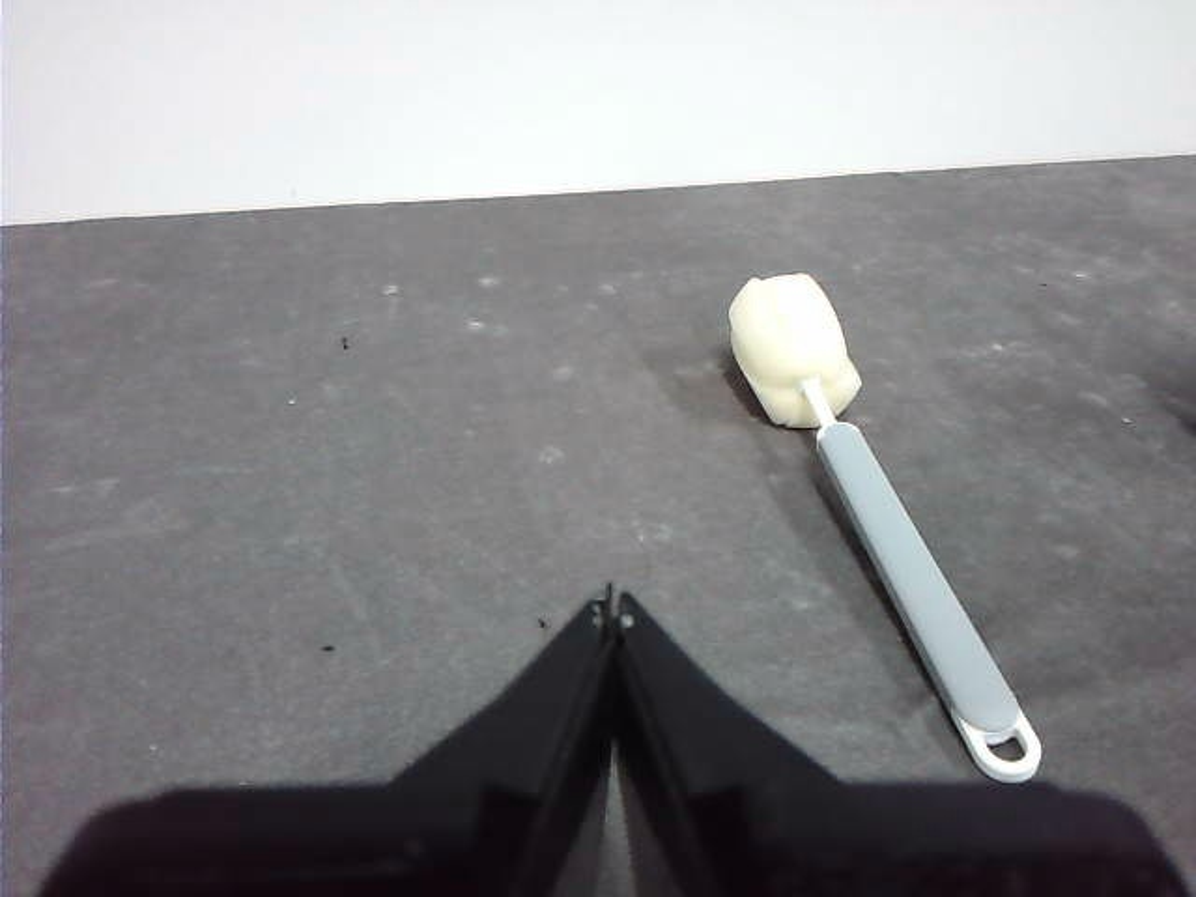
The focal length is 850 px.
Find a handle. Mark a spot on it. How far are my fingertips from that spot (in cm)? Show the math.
Where the fingertips would meet: at (611, 621), depth: about 13.3 cm
Handle: at (978, 696), depth: about 25.6 cm
Ahead = object depth - fingertip depth = 25.6 - 13.3 = 12.3 cm
Right of the fingertips: about 11.0 cm
Down from the fingertips: about 4.7 cm
Total distance = sqrt(ahead^2 + right^2 + down^2) = sqrt(12.3^2 + 11.0^2 + 4.7^2) = 17.2 cm
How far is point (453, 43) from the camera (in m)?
0.656
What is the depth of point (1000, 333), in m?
0.507
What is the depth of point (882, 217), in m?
0.692
